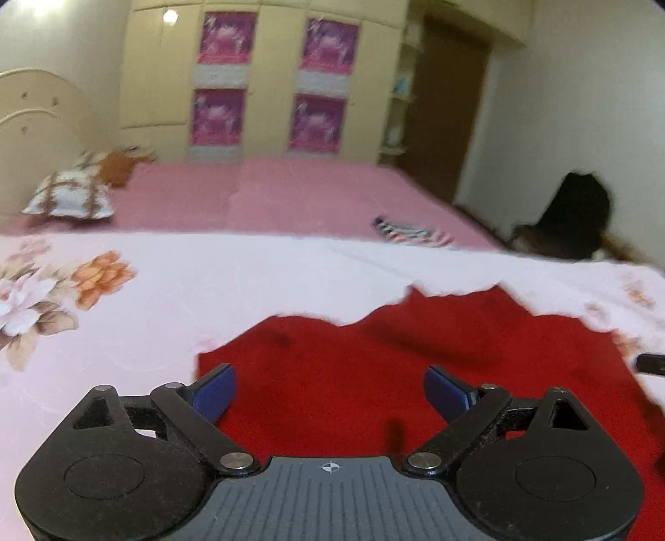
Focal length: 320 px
Q: Depth estimate for the spot at x=304, y=313, please. Answer in centimeters. Return JSON.
A: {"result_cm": 23.7}
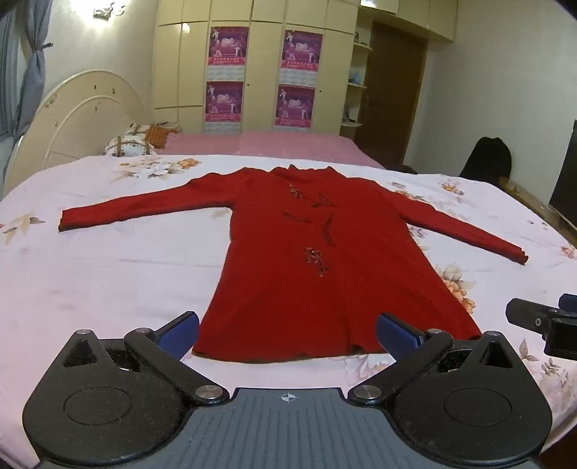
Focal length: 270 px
Q: Depth estimate for the spot at x=244, y=127, please. Answer in centimeters. Return JSON.
A: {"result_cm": 269.8}
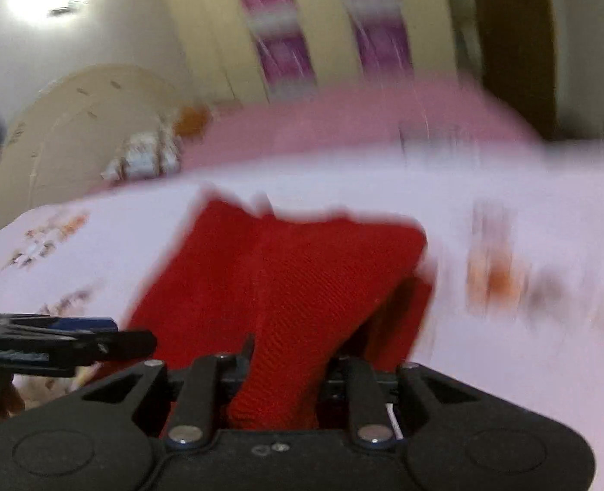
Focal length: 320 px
Q: Depth estimate for the spot at x=480, y=149, please. Answer in centimeters. Return JSON.
A: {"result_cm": 82.2}
